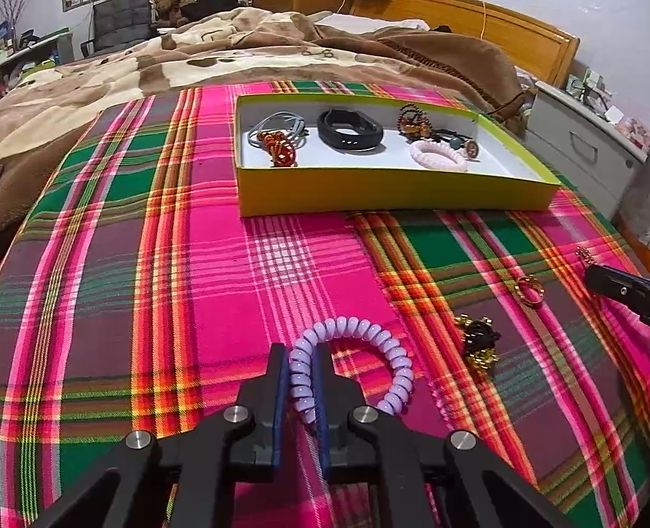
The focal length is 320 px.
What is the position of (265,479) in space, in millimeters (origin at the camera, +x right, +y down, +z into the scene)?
(-13, 50, 61)

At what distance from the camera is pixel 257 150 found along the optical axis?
0.248 m

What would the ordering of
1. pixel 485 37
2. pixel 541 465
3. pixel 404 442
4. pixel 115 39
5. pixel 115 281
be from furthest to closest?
1. pixel 115 39
2. pixel 485 37
3. pixel 115 281
4. pixel 541 465
5. pixel 404 442

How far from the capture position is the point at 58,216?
17.0 centimetres

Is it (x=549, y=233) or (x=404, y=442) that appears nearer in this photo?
(x=404, y=442)

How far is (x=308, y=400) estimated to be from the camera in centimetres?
11.1

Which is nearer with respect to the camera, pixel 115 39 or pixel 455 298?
pixel 455 298

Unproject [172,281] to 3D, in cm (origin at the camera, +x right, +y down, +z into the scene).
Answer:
(-7.8, 0.9, 14.9)

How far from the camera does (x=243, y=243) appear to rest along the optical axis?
0.174 meters

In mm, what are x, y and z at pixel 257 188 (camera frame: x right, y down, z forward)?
(-38, -43, 174)

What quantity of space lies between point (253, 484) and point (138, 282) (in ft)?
0.374

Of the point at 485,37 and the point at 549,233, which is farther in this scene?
the point at 485,37

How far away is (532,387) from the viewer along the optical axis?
0.425 feet

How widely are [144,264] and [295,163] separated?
135 millimetres

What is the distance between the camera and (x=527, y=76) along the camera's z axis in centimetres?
82.9

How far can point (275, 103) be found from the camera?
0.902 feet

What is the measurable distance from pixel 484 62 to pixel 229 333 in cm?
104.1

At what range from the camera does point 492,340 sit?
0.135 metres

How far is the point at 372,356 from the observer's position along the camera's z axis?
13.6cm

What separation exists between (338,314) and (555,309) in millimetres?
150

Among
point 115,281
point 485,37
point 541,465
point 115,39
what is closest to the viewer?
point 541,465

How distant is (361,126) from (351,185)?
0.426ft
